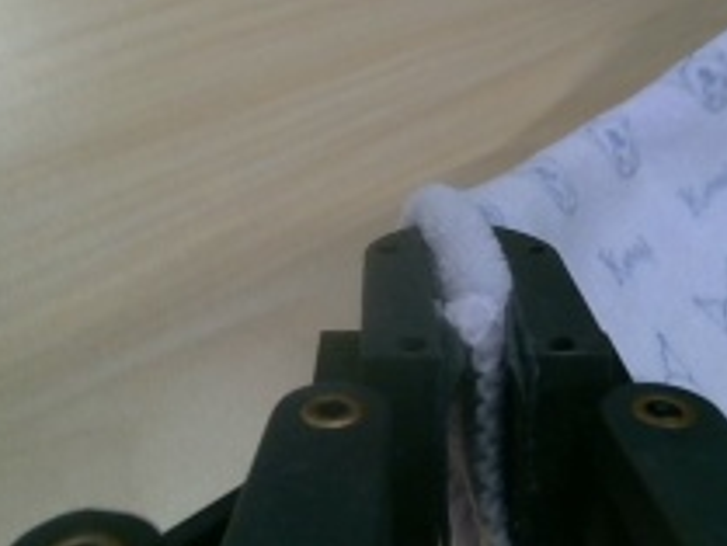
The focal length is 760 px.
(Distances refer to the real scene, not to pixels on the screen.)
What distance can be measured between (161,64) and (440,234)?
0.469ft

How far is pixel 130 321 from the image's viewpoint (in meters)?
0.175

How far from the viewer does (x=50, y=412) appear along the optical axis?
0.157 meters

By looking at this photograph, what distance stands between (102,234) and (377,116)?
0.331 feet

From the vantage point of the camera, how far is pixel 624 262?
0.687 feet

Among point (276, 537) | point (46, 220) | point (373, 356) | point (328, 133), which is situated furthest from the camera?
point (328, 133)

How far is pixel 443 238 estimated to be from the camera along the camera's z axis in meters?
0.123

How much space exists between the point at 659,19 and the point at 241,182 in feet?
0.827

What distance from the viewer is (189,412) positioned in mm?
166

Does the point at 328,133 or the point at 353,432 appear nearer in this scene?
the point at 353,432

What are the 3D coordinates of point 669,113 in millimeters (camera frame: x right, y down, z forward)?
(97, -51, 234)

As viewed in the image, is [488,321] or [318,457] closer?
[318,457]

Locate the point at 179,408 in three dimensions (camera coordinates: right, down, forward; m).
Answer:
(-0.040, 0.029, 0.166)

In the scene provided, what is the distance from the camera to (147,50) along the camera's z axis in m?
0.233

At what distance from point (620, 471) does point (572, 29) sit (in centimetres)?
29.6

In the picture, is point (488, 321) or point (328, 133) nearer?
point (488, 321)

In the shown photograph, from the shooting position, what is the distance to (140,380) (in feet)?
0.548

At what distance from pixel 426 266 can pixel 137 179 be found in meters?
0.116

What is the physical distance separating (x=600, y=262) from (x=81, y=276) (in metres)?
0.133

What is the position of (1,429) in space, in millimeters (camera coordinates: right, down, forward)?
(-72, 31, 152)

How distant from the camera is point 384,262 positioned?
11.3 centimetres

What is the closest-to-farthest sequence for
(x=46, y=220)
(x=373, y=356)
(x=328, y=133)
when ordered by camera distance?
(x=373, y=356) → (x=46, y=220) → (x=328, y=133)

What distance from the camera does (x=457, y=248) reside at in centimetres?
11.7
